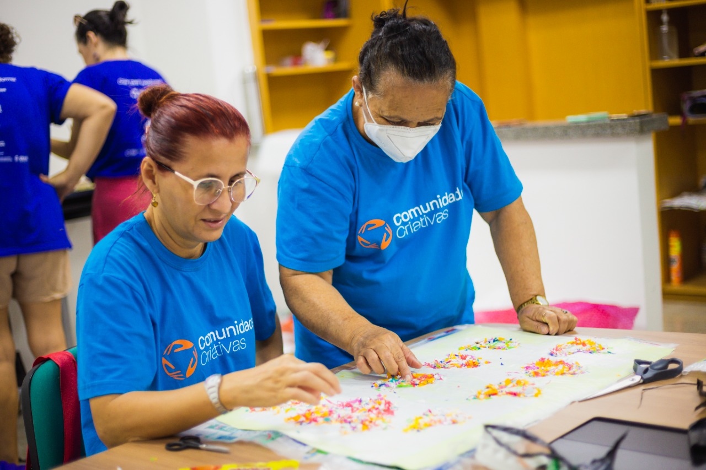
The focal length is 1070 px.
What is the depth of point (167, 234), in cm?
194.1
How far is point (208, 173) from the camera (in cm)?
187.7
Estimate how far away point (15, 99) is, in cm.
311.4
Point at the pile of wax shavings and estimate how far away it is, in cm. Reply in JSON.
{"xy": [344, 412], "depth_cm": 179.5}
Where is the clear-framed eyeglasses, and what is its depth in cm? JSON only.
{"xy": [217, 187], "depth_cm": 187.8}
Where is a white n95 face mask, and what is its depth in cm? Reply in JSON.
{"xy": [398, 137], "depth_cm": 211.8}
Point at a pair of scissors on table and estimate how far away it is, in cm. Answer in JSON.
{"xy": [645, 374], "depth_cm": 183.6}
